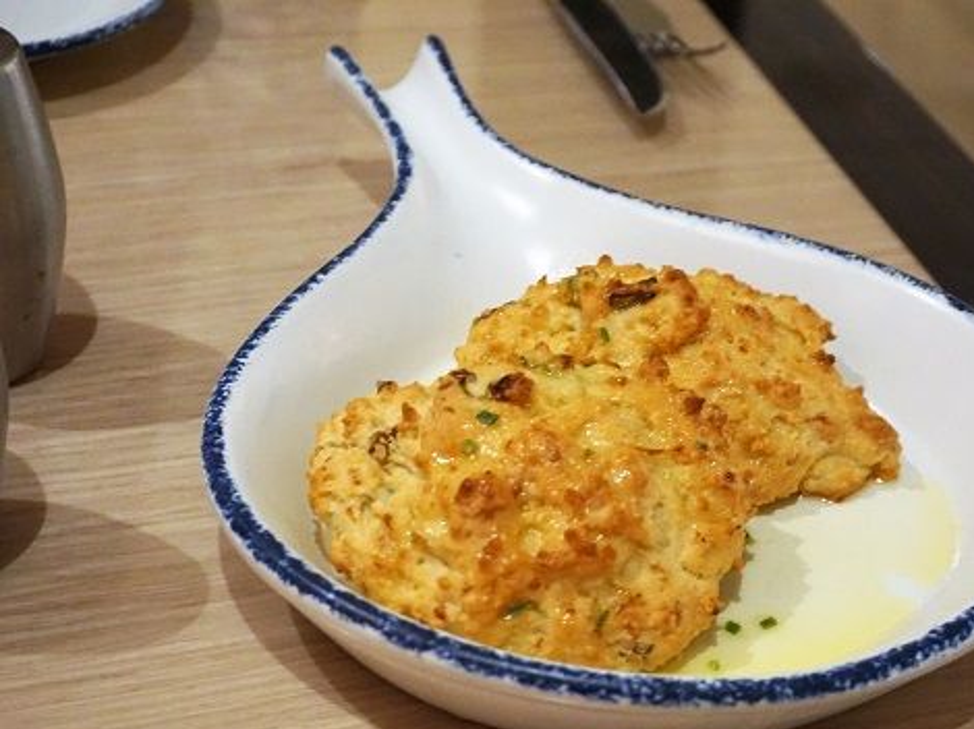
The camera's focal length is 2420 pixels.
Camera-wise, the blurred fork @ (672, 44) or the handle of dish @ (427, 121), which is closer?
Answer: handle of dish
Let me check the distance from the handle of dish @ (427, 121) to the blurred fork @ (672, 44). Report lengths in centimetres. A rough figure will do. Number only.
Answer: 11
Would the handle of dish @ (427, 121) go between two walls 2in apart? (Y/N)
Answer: Y.
